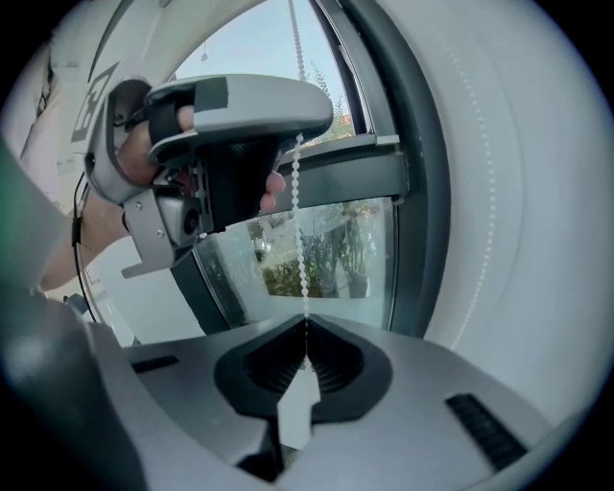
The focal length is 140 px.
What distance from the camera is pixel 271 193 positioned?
11.8 centimetres

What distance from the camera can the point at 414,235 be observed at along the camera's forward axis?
0.199 m

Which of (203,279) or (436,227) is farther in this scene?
(203,279)

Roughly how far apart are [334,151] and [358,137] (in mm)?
40

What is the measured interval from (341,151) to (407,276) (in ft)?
0.833

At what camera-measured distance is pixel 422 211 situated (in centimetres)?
16.4

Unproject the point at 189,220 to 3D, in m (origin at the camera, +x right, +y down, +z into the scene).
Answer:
(-0.093, -0.018, 0.096)

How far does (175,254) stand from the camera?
0.309ft

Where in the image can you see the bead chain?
(297, 231)

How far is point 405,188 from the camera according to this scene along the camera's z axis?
7.55 inches

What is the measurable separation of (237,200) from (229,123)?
0.066 m

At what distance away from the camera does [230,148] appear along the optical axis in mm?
101

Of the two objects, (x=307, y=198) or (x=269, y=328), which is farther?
(x=307, y=198)

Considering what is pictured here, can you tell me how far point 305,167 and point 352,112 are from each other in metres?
0.279

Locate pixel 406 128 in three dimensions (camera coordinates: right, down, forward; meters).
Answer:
(0.136, -0.158, 0.144)

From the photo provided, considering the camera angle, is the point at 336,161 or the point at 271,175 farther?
the point at 336,161

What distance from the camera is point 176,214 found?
8.2 centimetres

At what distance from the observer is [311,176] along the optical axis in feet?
0.741
